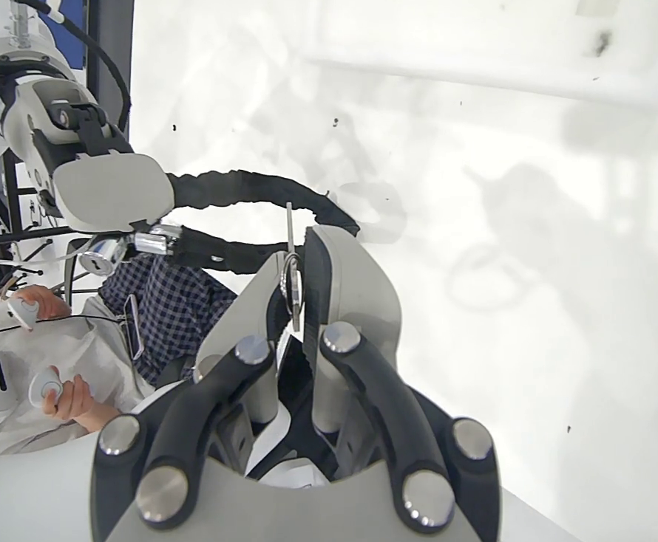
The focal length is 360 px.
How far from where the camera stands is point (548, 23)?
0.789 ft

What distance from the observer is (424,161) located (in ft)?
1.143

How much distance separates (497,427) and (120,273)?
2.803ft

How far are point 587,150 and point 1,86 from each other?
42.2 centimetres

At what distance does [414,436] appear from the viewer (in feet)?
0.218

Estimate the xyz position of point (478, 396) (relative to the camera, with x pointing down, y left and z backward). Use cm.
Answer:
(12.9, -15.2, -37.5)

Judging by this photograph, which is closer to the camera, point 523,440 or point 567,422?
point 567,422

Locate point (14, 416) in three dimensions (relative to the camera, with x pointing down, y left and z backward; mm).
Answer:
(303, 648, -676)

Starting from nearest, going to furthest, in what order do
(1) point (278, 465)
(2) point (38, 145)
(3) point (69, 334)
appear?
1. (2) point (38, 145)
2. (1) point (278, 465)
3. (3) point (69, 334)

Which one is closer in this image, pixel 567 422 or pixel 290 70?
pixel 567 422

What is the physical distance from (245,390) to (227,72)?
504 millimetres

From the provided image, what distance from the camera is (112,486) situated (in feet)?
0.199

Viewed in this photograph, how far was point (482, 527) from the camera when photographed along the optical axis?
62 mm

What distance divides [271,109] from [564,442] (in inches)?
18.95

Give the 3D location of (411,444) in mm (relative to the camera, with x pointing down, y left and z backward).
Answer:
(31, -14, -65)

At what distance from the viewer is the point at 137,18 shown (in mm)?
535

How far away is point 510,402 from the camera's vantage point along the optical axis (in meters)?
0.358

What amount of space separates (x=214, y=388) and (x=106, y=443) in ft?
0.073

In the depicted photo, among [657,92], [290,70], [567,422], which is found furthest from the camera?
[290,70]

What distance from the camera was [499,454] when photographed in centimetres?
37.6

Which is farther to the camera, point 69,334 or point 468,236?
point 69,334

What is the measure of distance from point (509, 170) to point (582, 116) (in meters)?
0.066

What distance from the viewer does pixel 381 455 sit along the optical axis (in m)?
0.068
